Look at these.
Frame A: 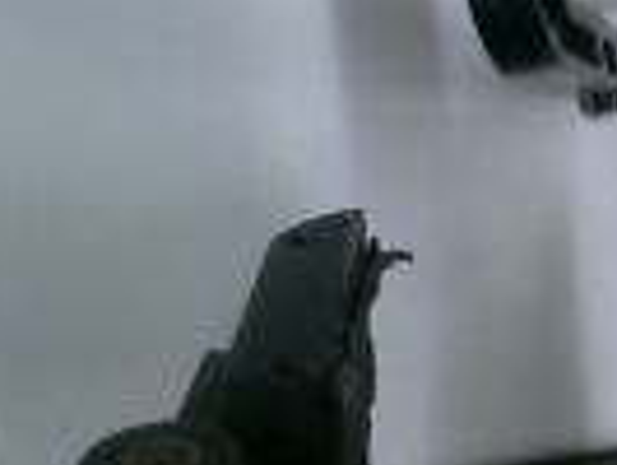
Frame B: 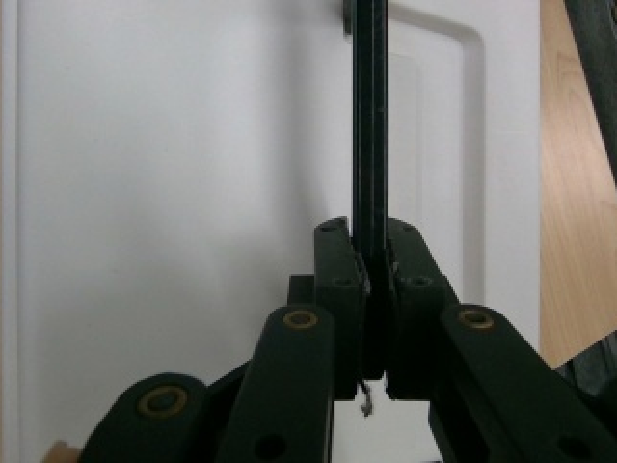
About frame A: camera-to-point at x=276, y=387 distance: 7 centimetres
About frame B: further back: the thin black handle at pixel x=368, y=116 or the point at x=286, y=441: The thin black handle at pixel x=368, y=116
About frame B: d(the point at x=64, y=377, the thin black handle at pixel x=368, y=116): 20 centimetres
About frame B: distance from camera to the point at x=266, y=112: 24 centimetres
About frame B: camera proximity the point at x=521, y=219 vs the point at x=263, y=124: The point at x=263, y=124
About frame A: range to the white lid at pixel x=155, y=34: 13 centimetres
